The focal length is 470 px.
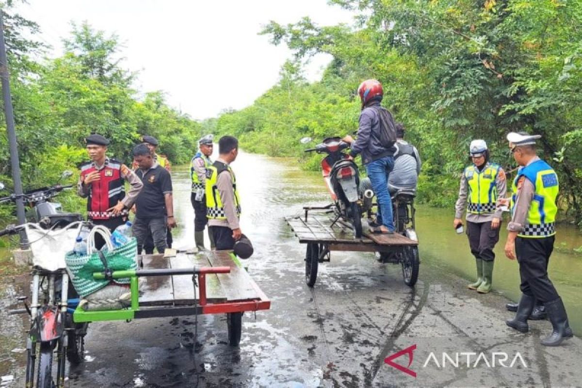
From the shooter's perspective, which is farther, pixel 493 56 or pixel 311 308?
pixel 493 56

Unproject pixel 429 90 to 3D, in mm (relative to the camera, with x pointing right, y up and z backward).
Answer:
(2827, 2114, -9609)

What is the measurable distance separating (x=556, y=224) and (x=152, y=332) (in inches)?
328

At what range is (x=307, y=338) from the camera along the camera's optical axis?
14.5 feet

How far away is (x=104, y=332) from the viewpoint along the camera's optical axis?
15.1 ft

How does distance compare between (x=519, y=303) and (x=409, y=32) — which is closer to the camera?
(x=519, y=303)

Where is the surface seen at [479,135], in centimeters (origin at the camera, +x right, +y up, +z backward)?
(361, 113, -903)

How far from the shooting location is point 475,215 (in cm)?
566

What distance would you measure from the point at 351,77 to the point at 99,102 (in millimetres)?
9688

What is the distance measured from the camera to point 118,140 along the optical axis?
18250mm

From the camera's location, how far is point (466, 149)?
907cm

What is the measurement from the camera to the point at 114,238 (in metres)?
3.43

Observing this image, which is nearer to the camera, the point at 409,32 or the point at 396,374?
the point at 396,374

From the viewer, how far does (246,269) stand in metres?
4.58

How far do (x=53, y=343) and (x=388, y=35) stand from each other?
8152 millimetres

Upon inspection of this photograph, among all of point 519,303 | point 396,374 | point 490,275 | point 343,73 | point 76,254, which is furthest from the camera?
point 343,73

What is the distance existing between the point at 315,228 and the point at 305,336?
1.86 meters

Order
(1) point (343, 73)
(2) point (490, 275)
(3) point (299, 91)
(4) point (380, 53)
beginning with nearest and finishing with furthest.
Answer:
(2) point (490, 275) → (4) point (380, 53) → (1) point (343, 73) → (3) point (299, 91)

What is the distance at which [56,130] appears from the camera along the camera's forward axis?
9688 millimetres

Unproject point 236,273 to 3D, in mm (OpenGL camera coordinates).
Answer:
(-448, -657, -3898)

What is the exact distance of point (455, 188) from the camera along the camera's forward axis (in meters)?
11.8

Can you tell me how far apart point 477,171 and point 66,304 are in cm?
460

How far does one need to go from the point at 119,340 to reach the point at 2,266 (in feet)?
13.1
